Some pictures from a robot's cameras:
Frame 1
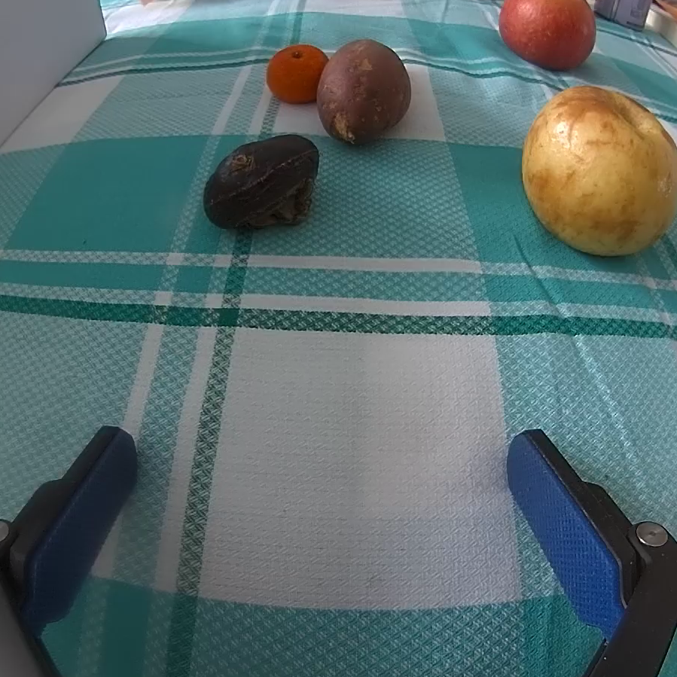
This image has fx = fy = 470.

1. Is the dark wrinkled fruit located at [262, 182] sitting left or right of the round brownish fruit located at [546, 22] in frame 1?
left
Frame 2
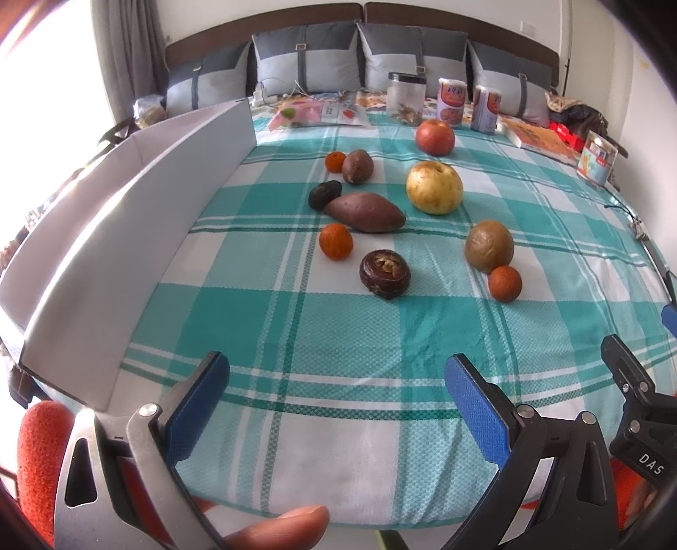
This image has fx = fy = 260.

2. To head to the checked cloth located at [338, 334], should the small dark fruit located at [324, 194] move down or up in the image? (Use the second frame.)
down
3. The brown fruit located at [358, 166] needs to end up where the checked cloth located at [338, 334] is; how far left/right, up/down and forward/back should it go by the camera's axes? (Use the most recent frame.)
2.5 centimetres to the left, 17.6 centimetres down and 10.4 centimetres back
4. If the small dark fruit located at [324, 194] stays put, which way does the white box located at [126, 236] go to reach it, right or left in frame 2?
right
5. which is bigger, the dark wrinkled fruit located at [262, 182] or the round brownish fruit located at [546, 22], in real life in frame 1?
the round brownish fruit
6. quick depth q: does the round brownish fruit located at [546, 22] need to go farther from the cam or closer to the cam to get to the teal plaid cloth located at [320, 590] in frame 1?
closer
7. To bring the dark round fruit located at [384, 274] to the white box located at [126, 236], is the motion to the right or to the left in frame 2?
left
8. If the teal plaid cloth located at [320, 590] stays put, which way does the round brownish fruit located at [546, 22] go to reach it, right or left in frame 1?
left
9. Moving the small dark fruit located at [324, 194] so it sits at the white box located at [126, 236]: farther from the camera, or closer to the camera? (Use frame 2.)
closer
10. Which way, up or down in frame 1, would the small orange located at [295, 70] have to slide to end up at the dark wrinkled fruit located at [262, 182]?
down
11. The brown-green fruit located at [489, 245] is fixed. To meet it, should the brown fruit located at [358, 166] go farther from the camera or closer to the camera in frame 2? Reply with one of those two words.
closer
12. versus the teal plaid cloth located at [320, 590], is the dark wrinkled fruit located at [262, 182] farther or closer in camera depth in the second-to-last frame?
farther
